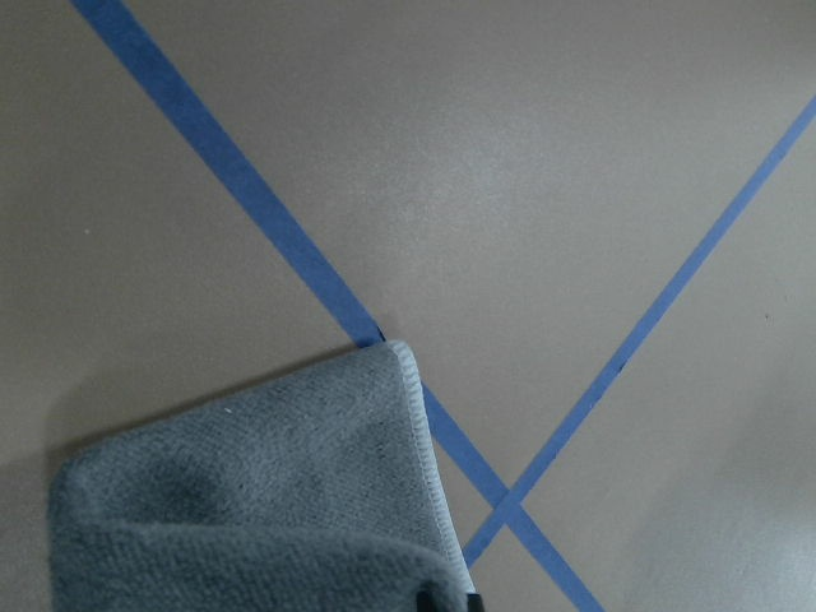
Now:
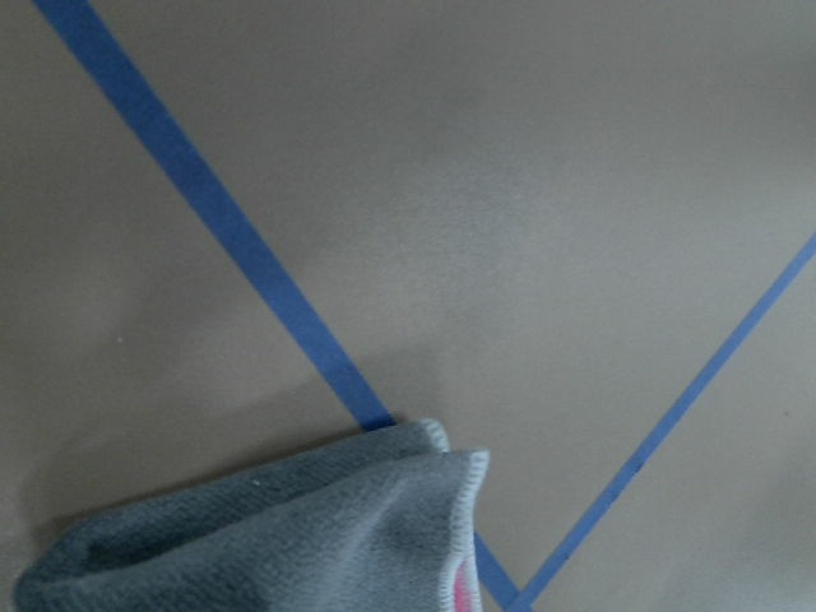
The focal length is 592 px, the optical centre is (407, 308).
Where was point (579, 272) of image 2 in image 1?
[548, 168]
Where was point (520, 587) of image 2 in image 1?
[509, 485]
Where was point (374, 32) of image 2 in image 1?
out of view
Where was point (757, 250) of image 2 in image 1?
[729, 148]
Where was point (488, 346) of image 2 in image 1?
[461, 242]
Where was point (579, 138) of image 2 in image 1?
[539, 28]
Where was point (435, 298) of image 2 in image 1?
[402, 193]
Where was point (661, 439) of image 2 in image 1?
[641, 339]
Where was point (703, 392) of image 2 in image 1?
[681, 292]
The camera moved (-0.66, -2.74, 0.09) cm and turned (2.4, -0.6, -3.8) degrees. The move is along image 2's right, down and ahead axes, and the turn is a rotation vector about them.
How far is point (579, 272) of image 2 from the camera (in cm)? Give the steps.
In image 1: (548, 168)
Lens distortion: small
With the camera's turn undone = (548, 168) rotated by (-2.4, 0.6, 3.8) degrees = (561, 203)
Disparity in y = 203 - 272 = -69 px
Pixels from centre = 203 - 308 = -105 px
Depth = (focal length · move down - pixels from centre · move ahead) / disparity = (592 · (-2.74) - (-105) · 0.09) / (-69) = (-1622.08 - (-9.45)) / (-69) = -1612.63 / (-69) = 23.4 cm
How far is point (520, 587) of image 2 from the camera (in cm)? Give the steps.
In image 1: (509, 485)
Lens distortion: small
With the camera's turn undone = (509, 485) rotated by (-2.4, 0.6, 3.8) degrees = (504, 519)
Disparity in y = 519 - 587 = -68 px
Pixels from centre = 519 - 308 = 211 px
Depth = (focal length · move down - pixels from centre · move ahead) / disparity = (592 · (-2.74) - 211 · 0.09) / (-68) = (-1622.08 - 18.99) / (-68) = -1641.07 / (-68) = 24.1 cm
